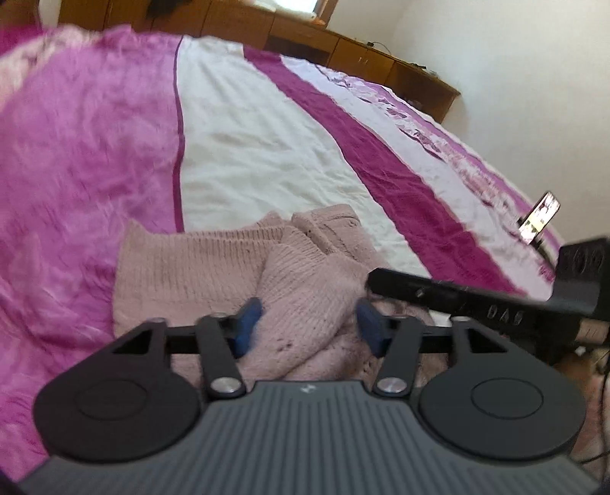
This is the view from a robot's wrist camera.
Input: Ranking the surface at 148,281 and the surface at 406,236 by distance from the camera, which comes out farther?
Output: surface at 406,236
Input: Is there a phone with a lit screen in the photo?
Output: Yes, on the right side.
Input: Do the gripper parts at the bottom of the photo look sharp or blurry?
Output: They look blurry.
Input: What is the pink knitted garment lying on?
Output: The pink knitted garment is lying on a bed with a purple and white cover.
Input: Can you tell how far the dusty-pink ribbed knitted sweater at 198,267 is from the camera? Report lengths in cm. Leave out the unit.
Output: 19.7
